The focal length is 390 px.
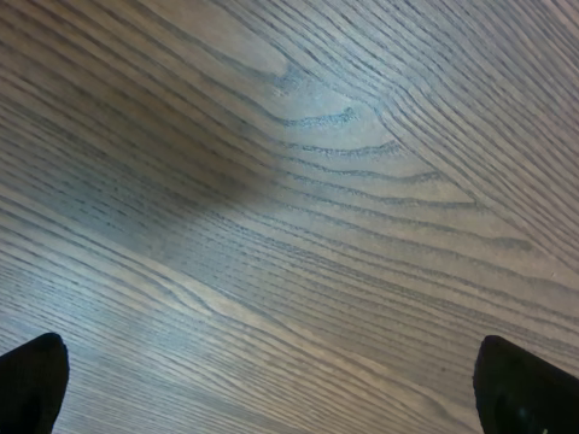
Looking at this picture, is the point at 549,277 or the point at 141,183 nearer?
the point at 141,183

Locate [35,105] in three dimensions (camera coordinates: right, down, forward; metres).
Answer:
(-0.115, -0.051, 0.170)

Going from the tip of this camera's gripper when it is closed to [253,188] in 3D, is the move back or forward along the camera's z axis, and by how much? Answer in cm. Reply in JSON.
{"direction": "forward", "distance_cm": 11.0}

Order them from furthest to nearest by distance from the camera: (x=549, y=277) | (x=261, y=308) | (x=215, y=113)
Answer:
(x=549, y=277), (x=261, y=308), (x=215, y=113)

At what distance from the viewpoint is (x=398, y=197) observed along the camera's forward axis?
222mm

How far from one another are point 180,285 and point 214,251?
0.093 ft

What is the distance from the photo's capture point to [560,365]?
300 millimetres

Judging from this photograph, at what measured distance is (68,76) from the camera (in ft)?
0.55

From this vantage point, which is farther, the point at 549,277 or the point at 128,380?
the point at 549,277

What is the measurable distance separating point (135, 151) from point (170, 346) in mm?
119

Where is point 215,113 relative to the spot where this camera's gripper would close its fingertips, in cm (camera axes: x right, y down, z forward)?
(-2.9, -8.4, 9.2)

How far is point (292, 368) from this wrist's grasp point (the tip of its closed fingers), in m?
0.17

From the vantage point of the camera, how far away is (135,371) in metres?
0.23

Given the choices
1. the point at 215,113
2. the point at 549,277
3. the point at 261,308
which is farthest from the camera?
the point at 549,277

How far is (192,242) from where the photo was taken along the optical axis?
0.687ft

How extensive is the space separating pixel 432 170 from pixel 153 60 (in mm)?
154

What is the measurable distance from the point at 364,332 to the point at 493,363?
0.17 meters

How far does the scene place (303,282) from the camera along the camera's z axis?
0.760ft

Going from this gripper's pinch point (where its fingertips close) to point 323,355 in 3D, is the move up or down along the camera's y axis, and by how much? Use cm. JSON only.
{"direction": "down", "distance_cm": 5.5}

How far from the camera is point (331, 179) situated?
8.29 inches

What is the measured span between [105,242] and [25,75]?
86 mm

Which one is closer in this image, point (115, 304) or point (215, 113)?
point (215, 113)

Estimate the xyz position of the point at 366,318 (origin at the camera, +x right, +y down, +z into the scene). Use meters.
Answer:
(0.048, 0.064, 0.250)

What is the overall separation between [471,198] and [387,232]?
0.05 meters

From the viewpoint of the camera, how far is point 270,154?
7.86 inches

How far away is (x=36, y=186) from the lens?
18.3 cm

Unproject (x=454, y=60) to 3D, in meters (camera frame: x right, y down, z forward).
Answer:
(0.082, -0.078, 0.199)
